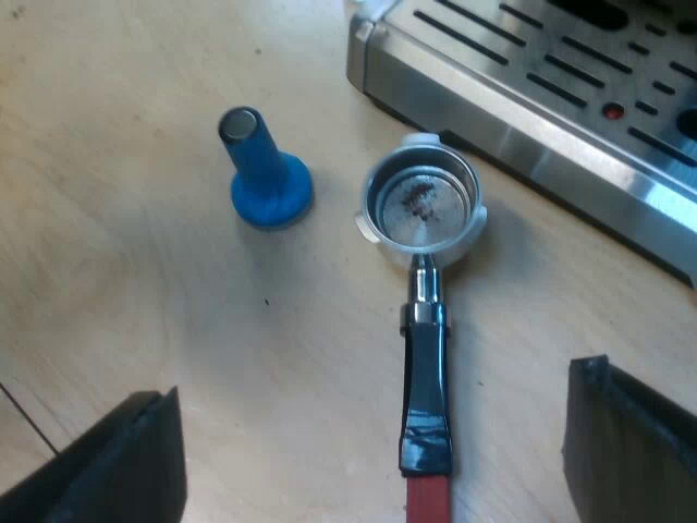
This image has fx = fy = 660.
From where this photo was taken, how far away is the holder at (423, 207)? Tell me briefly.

Seen from the camera, the holder at (423, 207) lies at a depth of 34.7 centimetres.

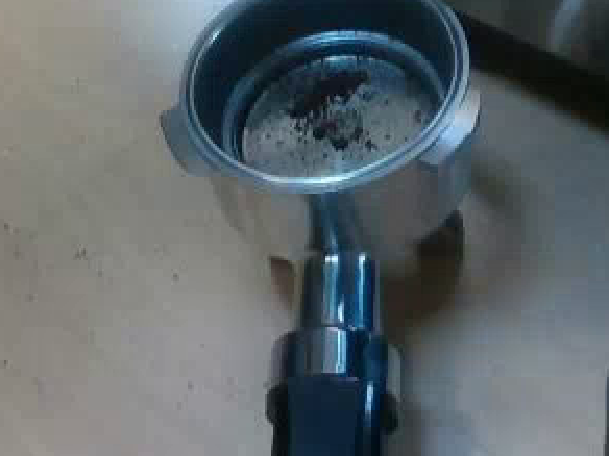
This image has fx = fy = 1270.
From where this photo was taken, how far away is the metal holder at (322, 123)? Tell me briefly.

Seen from the camera, the metal holder at (322, 123) lies at a depth of 27.6 centimetres.

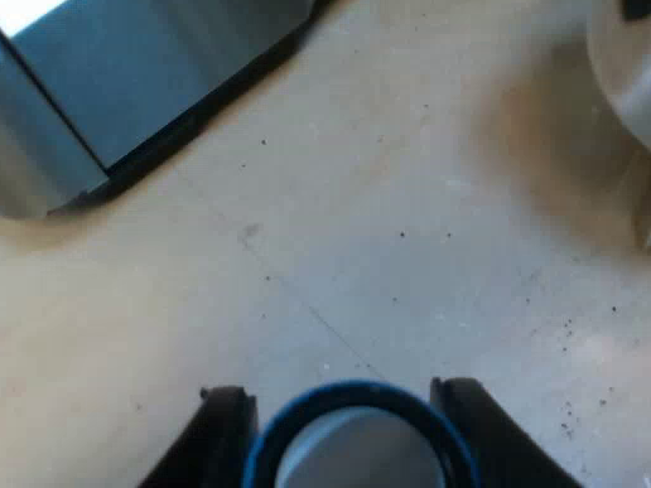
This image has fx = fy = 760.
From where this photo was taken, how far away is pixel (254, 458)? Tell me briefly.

Seen from the camera, pixel (254, 458) lies at a depth of 9.1 centimetres.

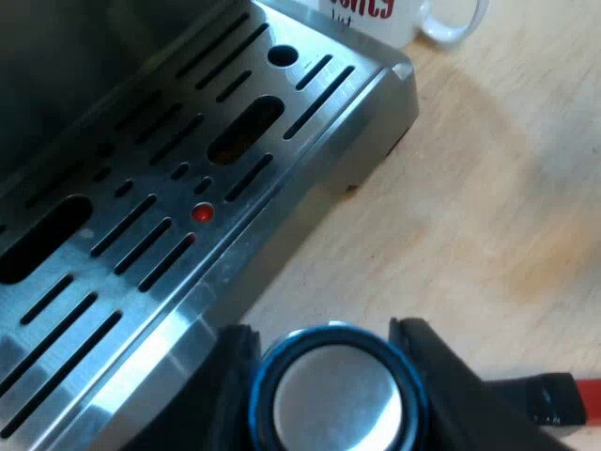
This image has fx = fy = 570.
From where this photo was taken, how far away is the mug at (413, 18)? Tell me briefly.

Seen from the camera, the mug at (413, 18) lies at a depth of 40.7 centimetres.

